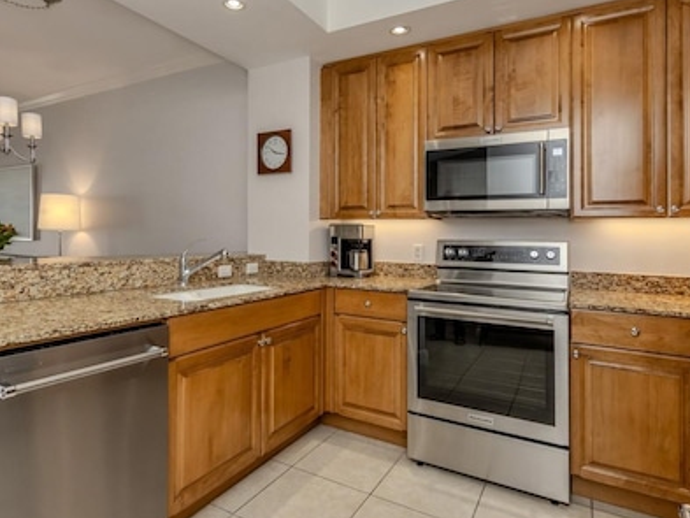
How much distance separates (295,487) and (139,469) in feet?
2.69

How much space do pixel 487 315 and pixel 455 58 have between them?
58.3 inches

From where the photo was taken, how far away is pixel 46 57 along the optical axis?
3.95 meters

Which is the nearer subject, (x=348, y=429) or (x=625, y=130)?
(x=625, y=130)

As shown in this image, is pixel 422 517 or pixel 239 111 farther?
pixel 239 111

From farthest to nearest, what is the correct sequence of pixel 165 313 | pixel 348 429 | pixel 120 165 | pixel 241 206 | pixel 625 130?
pixel 120 165, pixel 241 206, pixel 348 429, pixel 625 130, pixel 165 313

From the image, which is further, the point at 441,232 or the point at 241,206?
the point at 241,206

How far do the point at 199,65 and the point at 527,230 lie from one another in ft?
9.44

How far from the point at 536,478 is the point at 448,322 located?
803 millimetres

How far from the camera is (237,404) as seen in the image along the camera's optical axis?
80.7 inches

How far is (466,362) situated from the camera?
2.22 m

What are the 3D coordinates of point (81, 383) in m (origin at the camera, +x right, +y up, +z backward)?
(-0.78, -0.37, -1.36)

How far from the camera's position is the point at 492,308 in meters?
2.12

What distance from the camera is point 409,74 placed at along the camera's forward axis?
9.25 ft

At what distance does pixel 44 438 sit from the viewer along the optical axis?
1258 millimetres

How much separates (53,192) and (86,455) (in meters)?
4.43

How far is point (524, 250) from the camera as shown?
2.46 meters

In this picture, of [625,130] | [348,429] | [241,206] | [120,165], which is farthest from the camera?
[120,165]

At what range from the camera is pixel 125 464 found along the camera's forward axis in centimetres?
149

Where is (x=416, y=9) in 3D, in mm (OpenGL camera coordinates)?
(362, 1230, -2401)

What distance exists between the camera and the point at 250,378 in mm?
2131

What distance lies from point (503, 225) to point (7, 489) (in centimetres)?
253

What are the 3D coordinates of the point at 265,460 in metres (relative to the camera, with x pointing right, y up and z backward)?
(-0.41, -1.06, -2.35)
